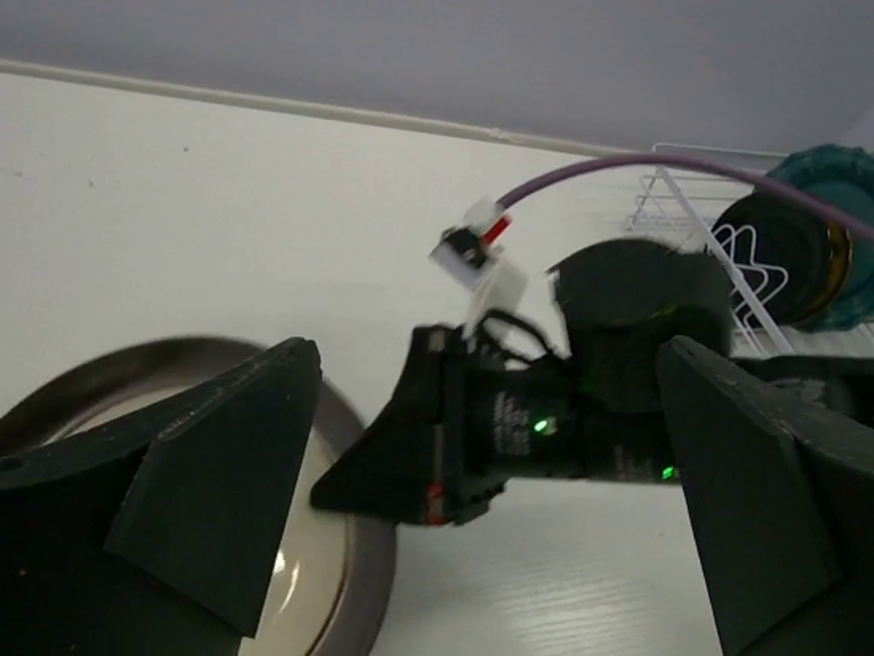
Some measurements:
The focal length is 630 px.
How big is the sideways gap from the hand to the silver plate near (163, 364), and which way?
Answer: Left: 20.5 centimetres
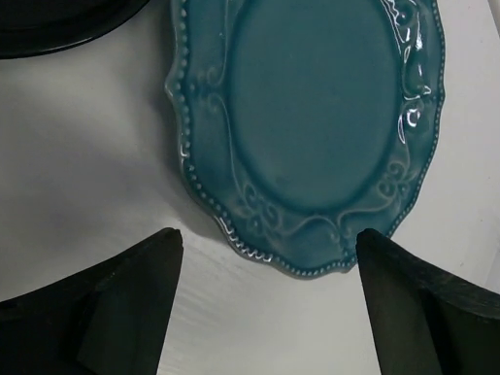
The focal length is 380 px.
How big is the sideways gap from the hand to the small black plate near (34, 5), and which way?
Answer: Left: 7.1 centimetres
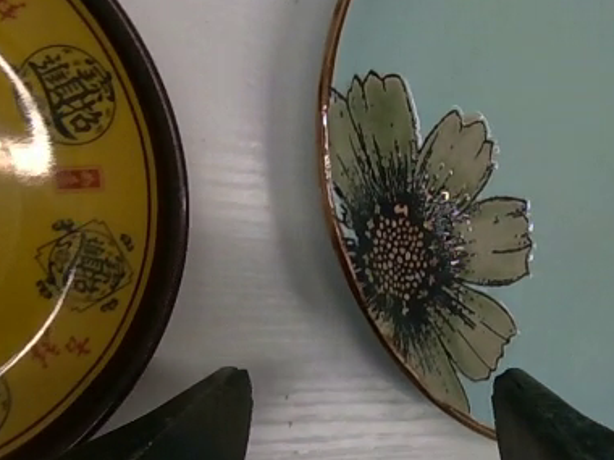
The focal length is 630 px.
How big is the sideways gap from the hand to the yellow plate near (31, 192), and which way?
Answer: Left: 7.8 centimetres
